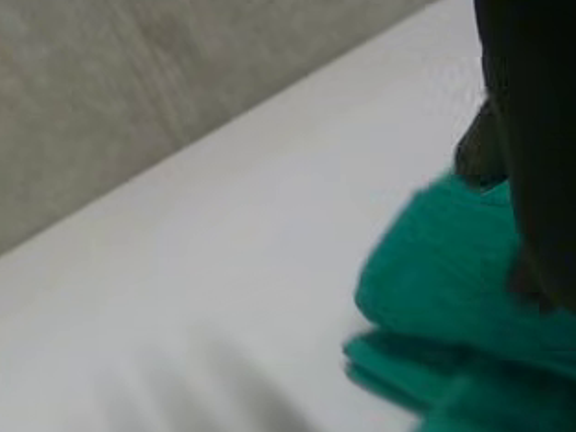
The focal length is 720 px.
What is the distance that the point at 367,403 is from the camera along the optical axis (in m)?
0.273

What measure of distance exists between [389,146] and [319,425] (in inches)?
10.06

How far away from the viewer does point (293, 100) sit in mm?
686

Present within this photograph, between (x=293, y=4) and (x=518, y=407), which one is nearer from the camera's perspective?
(x=518, y=407)

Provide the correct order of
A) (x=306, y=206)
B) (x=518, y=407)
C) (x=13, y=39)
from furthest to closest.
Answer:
(x=13, y=39) > (x=306, y=206) > (x=518, y=407)

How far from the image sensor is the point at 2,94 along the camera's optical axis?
627 millimetres

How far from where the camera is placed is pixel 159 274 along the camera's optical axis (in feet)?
1.502

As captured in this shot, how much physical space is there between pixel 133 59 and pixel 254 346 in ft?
1.364

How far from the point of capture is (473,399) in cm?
24.4

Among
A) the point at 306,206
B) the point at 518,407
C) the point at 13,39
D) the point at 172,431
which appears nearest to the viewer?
the point at 518,407

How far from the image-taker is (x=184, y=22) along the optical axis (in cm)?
68.6

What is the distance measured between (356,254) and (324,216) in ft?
0.202

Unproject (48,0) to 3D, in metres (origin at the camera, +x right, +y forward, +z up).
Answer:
(-0.215, 0.627, 0.195)

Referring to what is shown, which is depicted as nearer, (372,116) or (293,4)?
(372,116)

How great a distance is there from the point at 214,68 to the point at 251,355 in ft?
1.424

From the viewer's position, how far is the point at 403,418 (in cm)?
25.9

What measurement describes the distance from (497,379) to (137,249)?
0.321 metres

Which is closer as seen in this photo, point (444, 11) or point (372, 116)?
point (372, 116)

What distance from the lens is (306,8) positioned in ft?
2.419

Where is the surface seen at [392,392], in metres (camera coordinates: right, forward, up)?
(0.038, 0.273, -0.065)

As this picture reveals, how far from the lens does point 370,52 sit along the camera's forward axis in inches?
28.42

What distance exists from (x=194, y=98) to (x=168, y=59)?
46mm

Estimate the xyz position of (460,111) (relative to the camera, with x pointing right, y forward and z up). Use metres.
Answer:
(0.111, 0.489, 0.069)
